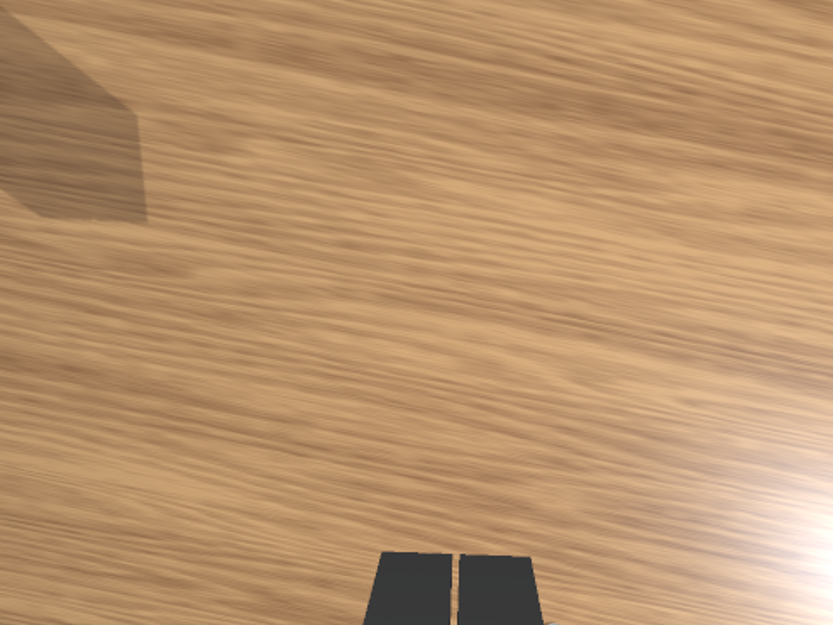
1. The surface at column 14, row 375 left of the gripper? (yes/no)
Yes.
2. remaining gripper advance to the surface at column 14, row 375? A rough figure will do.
8 cm.
